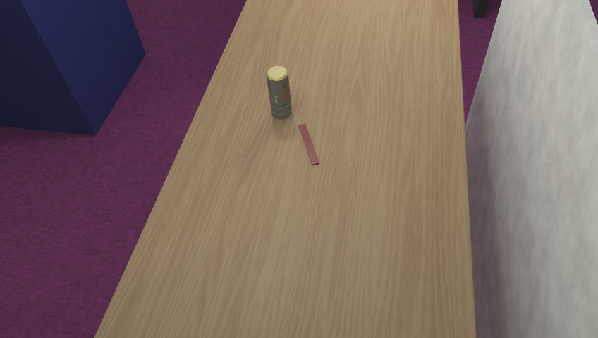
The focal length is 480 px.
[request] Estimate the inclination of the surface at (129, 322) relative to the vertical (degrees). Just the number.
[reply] 90
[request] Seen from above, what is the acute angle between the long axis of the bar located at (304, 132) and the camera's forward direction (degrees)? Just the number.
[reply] 10
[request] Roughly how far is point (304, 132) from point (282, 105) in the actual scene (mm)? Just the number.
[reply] 84
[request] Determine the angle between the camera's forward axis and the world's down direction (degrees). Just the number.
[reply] 40
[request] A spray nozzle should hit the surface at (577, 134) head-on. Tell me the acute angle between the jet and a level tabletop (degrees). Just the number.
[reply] 0
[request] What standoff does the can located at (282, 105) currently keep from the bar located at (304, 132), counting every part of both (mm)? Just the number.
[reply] 39
